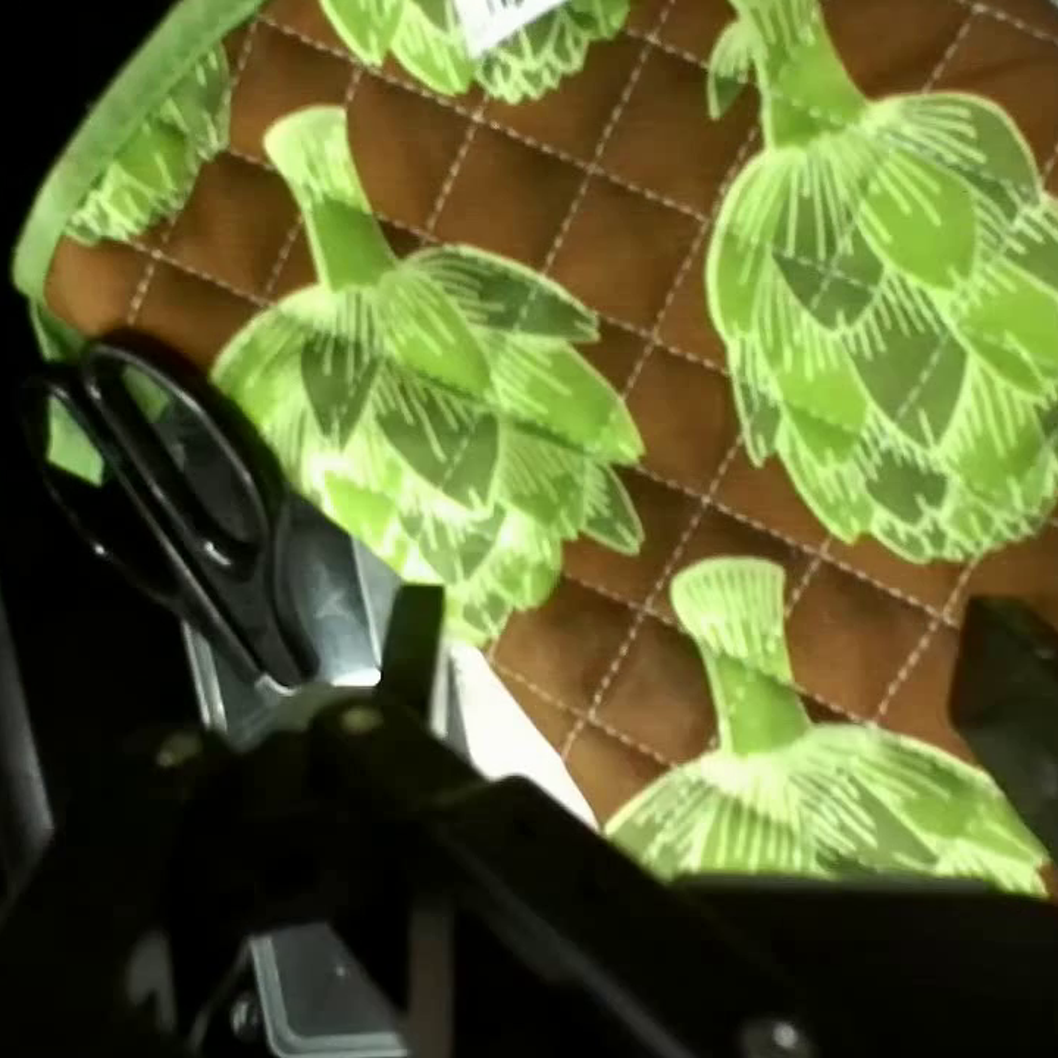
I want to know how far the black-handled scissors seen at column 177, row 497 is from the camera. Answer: about 0.211 m
